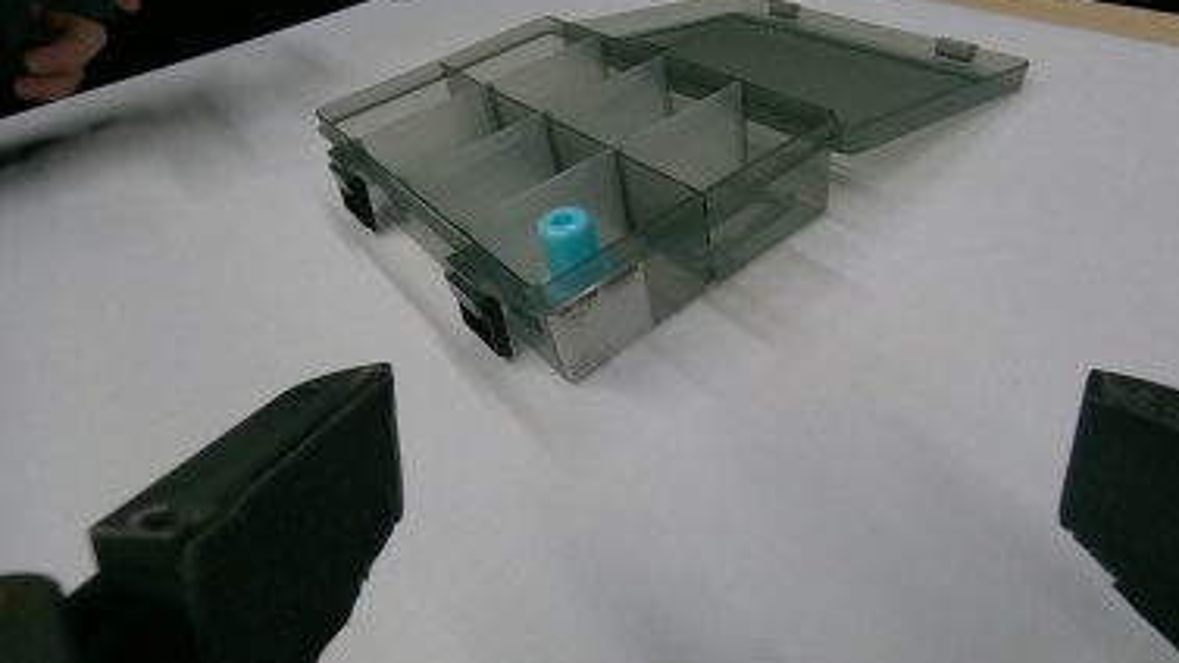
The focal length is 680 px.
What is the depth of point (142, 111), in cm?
47.2
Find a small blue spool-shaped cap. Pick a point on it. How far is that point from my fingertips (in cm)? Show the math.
Where the fingertips would meet: pixel (715, 374), depth ≈ 11.2 cm
Small blue spool-shaped cap: pixel (567, 239), depth ≈ 21.7 cm
Ahead = object depth − fingertip depth = 21.7 − 11.2 = 10.5 cm
Right of the fingertips ≈ -3.9 cm
Down from the fingertips ≈ -3.7 cm
Total distance = √(ahead² + right² + down²) = √(10.5² + (-3.9)² + (-3.7)²) = 11.8 cm
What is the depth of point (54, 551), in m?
0.20
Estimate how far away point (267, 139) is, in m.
0.40
